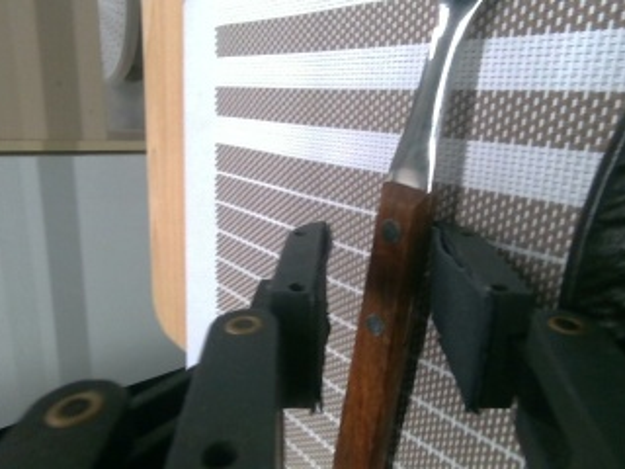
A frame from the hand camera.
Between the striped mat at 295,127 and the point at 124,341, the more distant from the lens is the point at 124,341.
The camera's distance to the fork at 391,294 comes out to 3.6 in.
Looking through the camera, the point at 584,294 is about 2.4 in away.
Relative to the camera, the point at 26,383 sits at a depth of 42.4 in.
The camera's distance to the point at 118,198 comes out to 44.9 in.
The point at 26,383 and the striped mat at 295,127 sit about 48.5 in from each other.
